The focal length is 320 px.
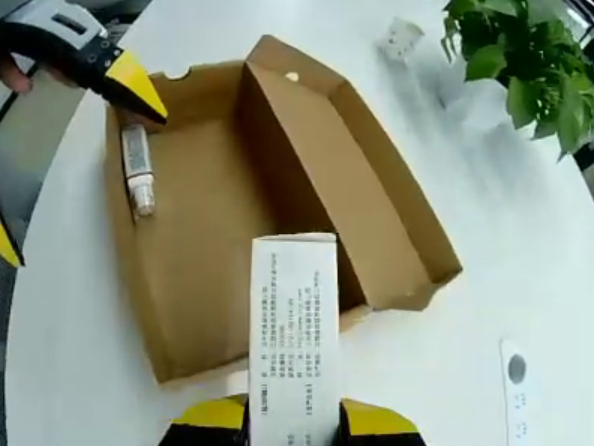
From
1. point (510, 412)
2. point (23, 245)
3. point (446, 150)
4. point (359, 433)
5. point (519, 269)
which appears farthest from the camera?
point (446, 150)

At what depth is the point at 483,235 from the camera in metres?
0.40

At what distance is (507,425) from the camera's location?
272 mm

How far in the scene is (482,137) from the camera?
0.53 metres

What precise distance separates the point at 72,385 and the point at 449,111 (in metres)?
0.69

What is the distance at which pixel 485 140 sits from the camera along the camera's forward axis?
0.53 metres

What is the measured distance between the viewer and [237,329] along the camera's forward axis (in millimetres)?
267

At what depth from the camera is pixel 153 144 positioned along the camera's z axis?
342 mm

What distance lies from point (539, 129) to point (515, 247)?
22.2cm

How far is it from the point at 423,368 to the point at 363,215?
174 millimetres

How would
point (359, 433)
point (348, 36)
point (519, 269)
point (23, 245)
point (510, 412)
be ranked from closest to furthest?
point (359, 433)
point (23, 245)
point (510, 412)
point (519, 269)
point (348, 36)

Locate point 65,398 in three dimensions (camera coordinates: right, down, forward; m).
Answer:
(-0.210, 0.152, 0.195)

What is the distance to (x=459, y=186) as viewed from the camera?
0.44m

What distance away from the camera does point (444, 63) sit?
2.174 feet

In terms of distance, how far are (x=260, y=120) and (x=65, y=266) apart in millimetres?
251

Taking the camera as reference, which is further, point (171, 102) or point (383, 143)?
point (383, 143)

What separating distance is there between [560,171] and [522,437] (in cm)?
66.3

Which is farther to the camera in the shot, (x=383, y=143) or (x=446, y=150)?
(x=446, y=150)

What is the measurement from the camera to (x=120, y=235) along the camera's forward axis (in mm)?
210

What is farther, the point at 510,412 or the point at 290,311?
the point at 510,412

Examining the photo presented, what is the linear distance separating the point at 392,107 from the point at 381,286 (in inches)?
14.17

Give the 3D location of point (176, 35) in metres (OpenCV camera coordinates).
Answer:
(-0.215, -0.346, 0.474)

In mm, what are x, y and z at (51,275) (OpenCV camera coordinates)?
(-246, 46, 245)
